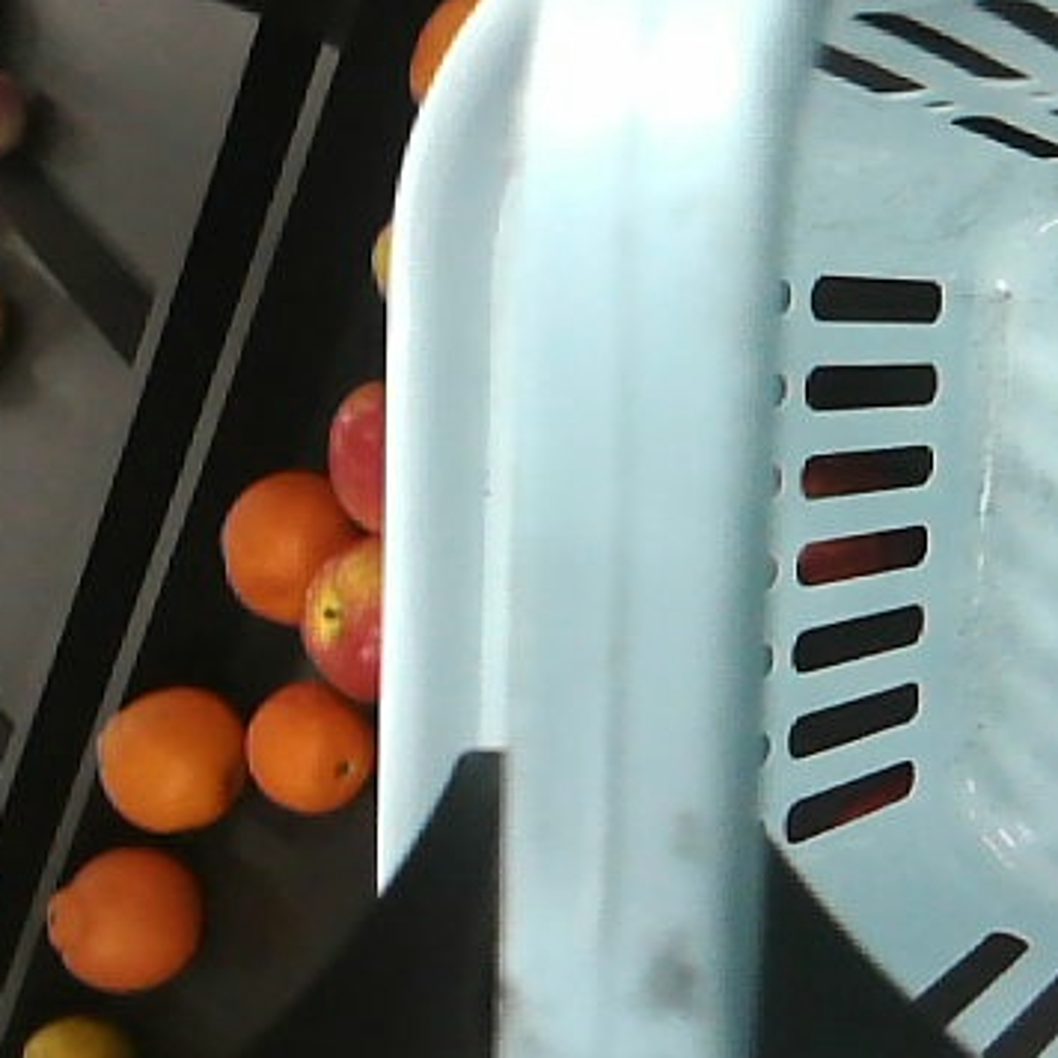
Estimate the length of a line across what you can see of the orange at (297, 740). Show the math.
Physical span ≈ 7.4 cm
Edge pixels: (261, 709), (358, 792)
Apparent span = √((358 - 261)² + (792 - 709)²) = 128 px
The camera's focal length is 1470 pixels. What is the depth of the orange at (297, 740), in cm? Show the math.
Distance = focal length × physical span / apparent span = 1470 × 7.4 / 128 = 85.0 cm
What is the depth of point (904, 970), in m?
0.295
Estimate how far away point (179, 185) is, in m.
1.145
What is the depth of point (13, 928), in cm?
110.5
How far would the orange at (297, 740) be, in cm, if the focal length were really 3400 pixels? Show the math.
Distance = focal length × physical span / apparent span = 3400 × 7.4 / 128 = 196.6 cm
